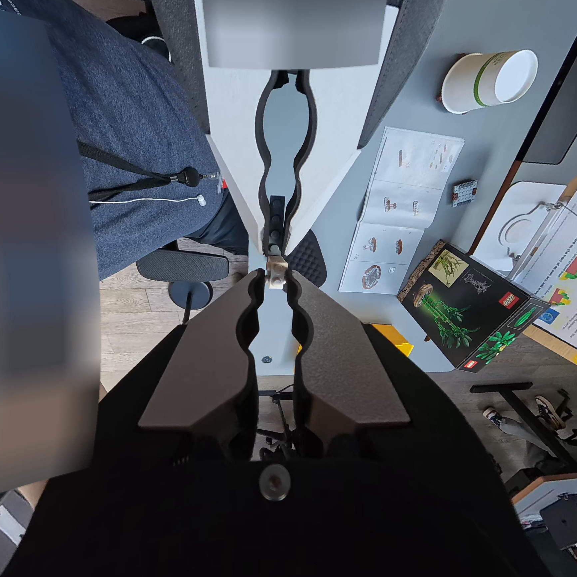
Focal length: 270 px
**Is the spot at (544, 410) more distant from the camera than 110 centimeters? Write 1 for yes and 0 for no.**
1

**From where this photo was taken, how far away is the spot at (85, 107)?**
About 30.0 centimeters.

**how far away is the spot at (452, 190) from the camera in this shot**
63.6 centimeters, roughly.

**Does the spot at (554, 567) appear deeper in the image than the spot at (520, 496)? Write 1 for yes and 0 for no.**
1

**Is the spot at (184, 24) nearer to the camera than the spot at (129, 409), or the other way round?**
The spot at (129, 409) is closer to the camera.

